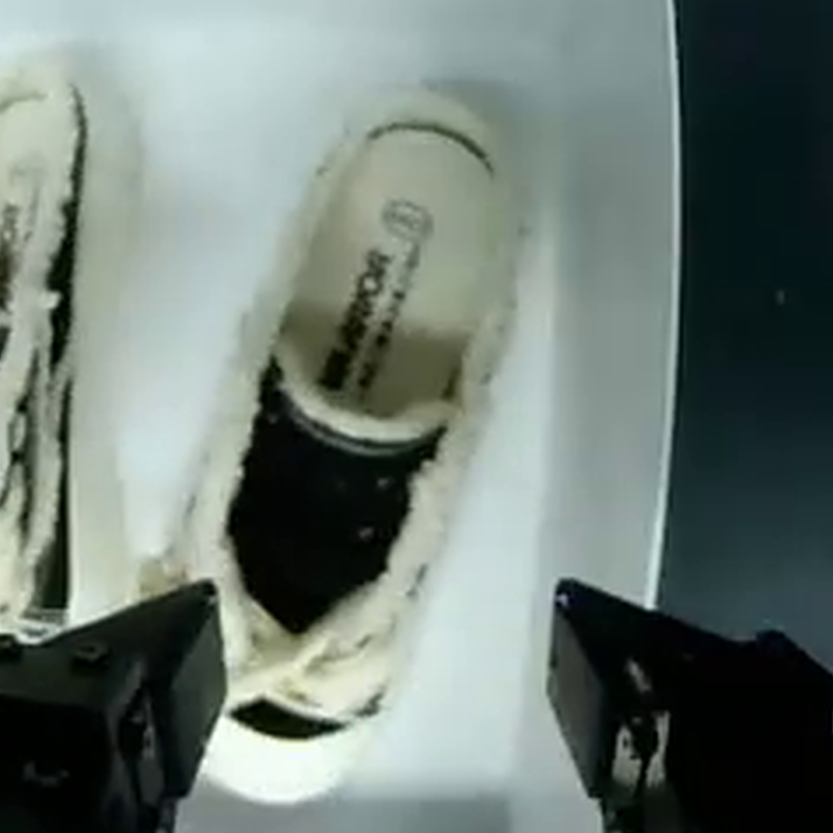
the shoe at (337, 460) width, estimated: 7.7 centimetres
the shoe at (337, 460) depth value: 21.8 centimetres
